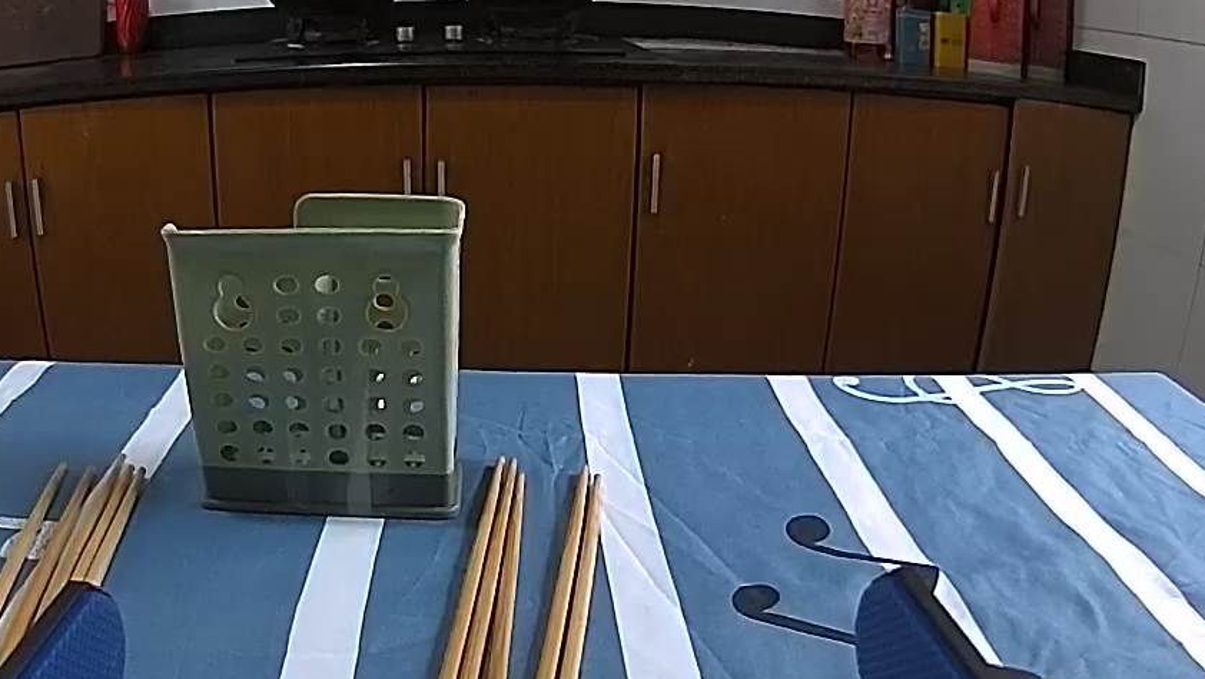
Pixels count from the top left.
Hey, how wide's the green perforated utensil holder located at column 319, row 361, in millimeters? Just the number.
130
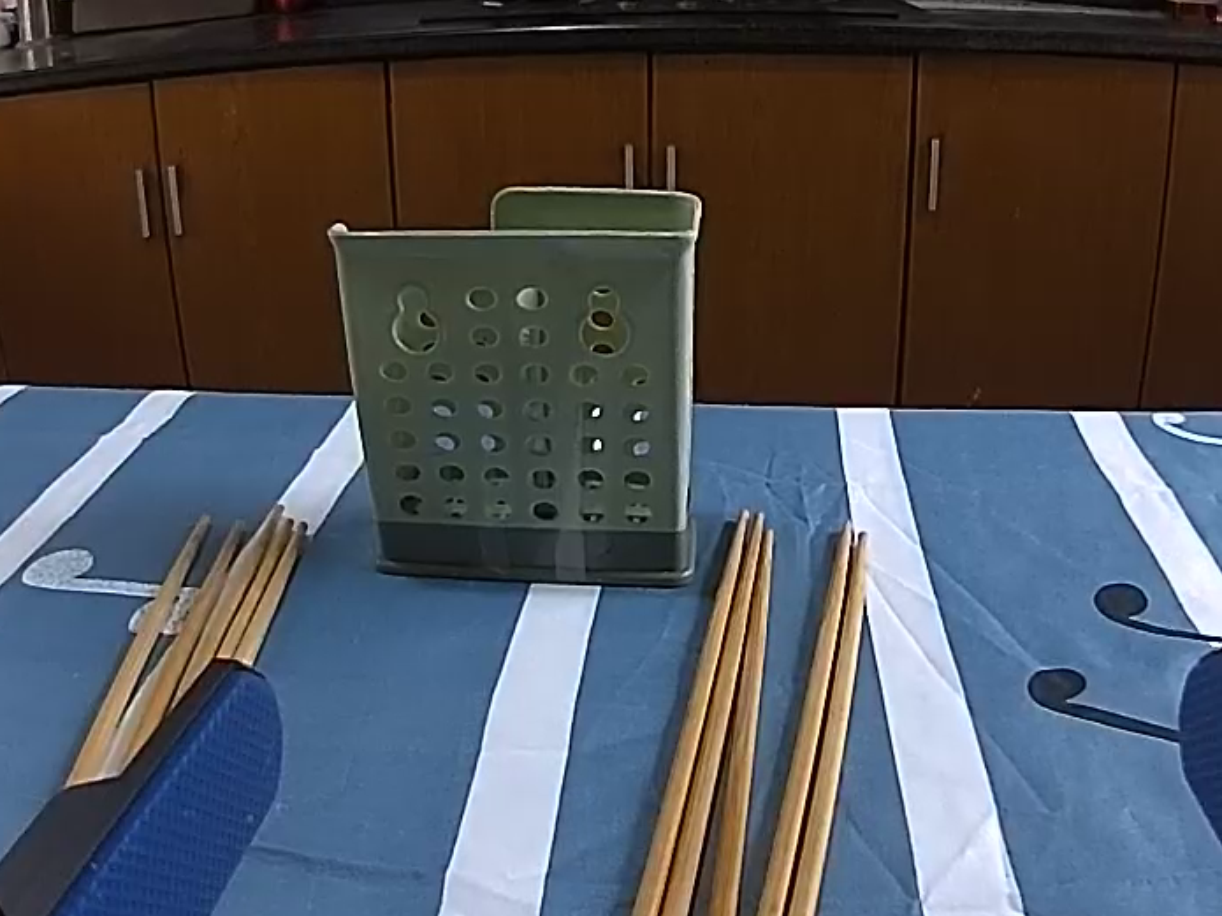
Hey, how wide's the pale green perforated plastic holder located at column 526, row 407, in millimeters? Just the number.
130
